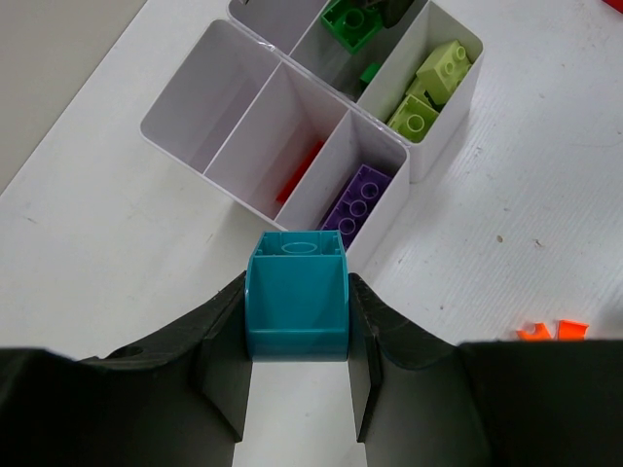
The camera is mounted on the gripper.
what is distance of the spot at [54, 38] to the camera
[cm] 40.3
Is it the spot at [450, 96] or the spot at [119, 361] that's closer to the camera? spot at [119, 361]
By what amount is the spot at [25, 224] deeper than the spot at [193, 365]? [cm] 35.3
Looking at this photo, is the spot at [155, 41] or the spot at [585, 154] farther from where the picture was taken? spot at [155, 41]
